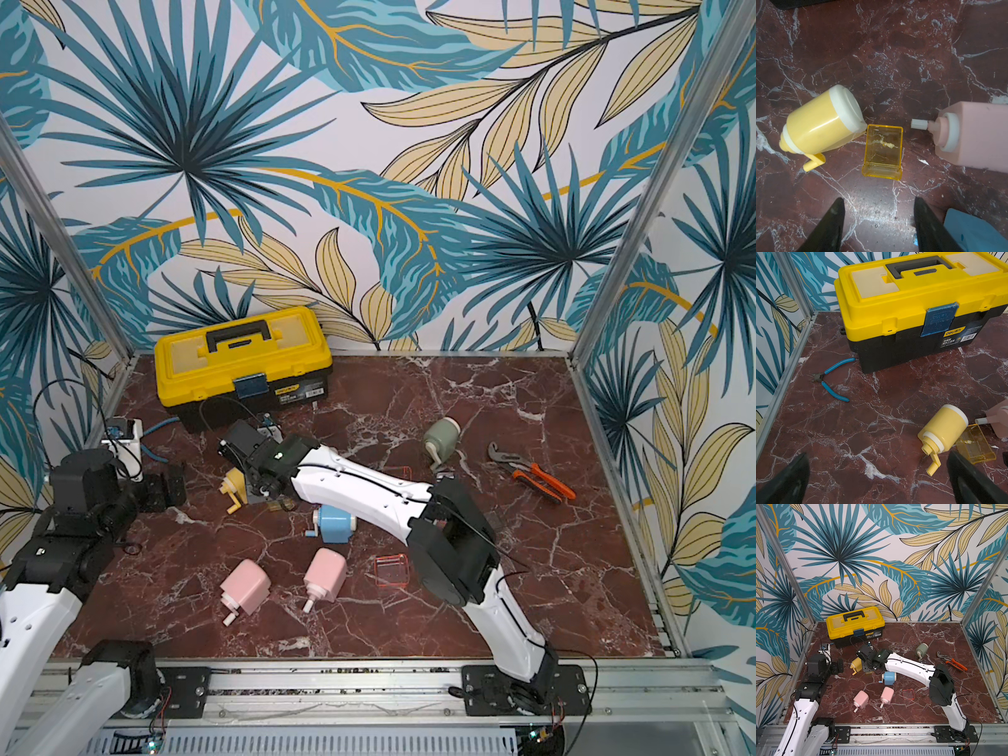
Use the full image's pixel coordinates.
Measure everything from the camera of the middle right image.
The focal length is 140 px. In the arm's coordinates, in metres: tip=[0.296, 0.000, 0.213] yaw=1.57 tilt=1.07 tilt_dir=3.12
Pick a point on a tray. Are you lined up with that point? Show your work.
Tray: pixel (976, 444)
Spot straight below the gripper: (876, 471)
Error right in the picture ≈ 0.202 m
Error up in the picture ≈ 0.043 m
Picture right, in the arm's axes = (cos(yaw), sin(yaw)) = (cos(1.57), sin(1.57)) = (0.001, 1.000)
Picture up, in the arm's axes = (-sin(yaw), cos(yaw)) = (-1.000, 0.001)
Move = error right · picture right + error up · picture up = 0.202 · (0.001, 1.000) + 0.043 · (-1.000, 0.001) = (-0.043, 0.202) m
Goal = tip + move = (0.296, 0.000) + (-0.043, 0.202) = (0.253, 0.202) m
Length of the move = √((-0.043)² + 0.202²) = 0.207 m
Lined up (within 0.02 m)? 0.207 ≥ 0.02, so no
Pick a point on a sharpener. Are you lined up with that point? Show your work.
Sharpener: pixel (942, 428)
Spot straight below the gripper: (876, 471)
Error right in the picture ≈ 0.103 m
Error up in the picture ≈ 0.050 m
Picture right, in the arm's axes = (cos(yaw), sin(yaw)) = (cos(1.57), sin(1.57)) = (0.001, 1.000)
Picture up, in the arm's axes = (-sin(yaw), cos(yaw)) = (-1.000, 0.001)
Move = error right · picture right + error up · picture up = 0.103 · (0.001, 1.000) + 0.050 · (-1.000, 0.001) = (-0.050, 0.103) m
Goal = tip + move = (0.296, 0.000) + (-0.050, 0.103) = (0.246, 0.103) m
Length of the move = √((-0.050)² + 0.103²) = 0.114 m
Lined up (within 0.02 m)? 0.114 ≥ 0.02, so no
